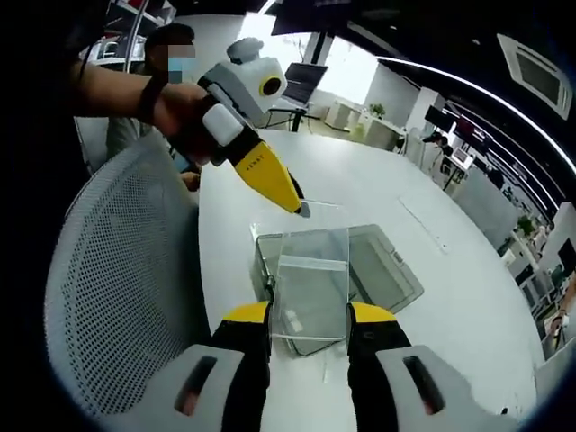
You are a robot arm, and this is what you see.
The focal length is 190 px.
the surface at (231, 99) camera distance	14.6 cm.
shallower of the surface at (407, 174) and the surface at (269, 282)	The surface at (269, 282).
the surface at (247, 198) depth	37.5 cm.
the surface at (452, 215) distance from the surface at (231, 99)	93.1 cm.
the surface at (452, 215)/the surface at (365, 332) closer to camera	The surface at (365, 332).
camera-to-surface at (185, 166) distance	85.8 cm.
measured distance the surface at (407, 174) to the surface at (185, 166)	118.0 cm.
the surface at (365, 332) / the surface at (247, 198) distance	34.9 cm.
